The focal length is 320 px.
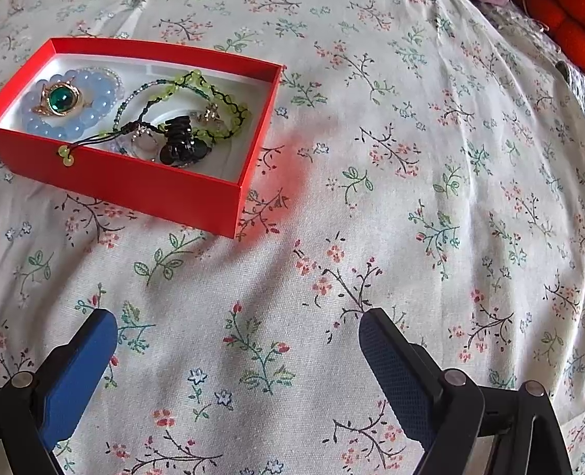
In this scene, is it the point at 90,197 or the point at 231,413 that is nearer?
the point at 231,413

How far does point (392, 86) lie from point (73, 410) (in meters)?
0.31

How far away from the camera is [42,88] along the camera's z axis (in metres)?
0.14

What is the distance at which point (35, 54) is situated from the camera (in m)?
0.14

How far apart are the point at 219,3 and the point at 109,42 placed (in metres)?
0.17

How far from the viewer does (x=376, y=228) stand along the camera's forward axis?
201 millimetres

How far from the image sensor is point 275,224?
0.19 metres

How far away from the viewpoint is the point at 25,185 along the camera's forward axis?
0.16 meters

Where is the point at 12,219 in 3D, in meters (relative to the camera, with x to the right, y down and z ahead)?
(-0.188, -0.010, 0.154)

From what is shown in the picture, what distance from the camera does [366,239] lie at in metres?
0.20

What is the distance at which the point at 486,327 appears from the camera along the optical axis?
0.629ft

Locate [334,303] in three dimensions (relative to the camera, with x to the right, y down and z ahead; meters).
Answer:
(0.025, 0.038, 0.179)

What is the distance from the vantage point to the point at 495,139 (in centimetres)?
26.5

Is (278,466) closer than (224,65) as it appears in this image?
Yes

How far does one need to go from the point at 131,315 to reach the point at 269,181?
0.390 ft

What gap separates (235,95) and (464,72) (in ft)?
0.93

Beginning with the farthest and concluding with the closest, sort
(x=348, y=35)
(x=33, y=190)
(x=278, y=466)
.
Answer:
(x=348, y=35) → (x=33, y=190) → (x=278, y=466)

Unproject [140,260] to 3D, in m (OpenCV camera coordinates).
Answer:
(-0.087, 0.014, 0.168)

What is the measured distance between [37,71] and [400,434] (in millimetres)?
344

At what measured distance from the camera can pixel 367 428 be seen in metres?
0.15

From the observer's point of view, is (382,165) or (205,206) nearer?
(205,206)

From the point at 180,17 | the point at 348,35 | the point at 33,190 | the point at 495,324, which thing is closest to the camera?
the point at 33,190

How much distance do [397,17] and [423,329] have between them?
1.116 feet
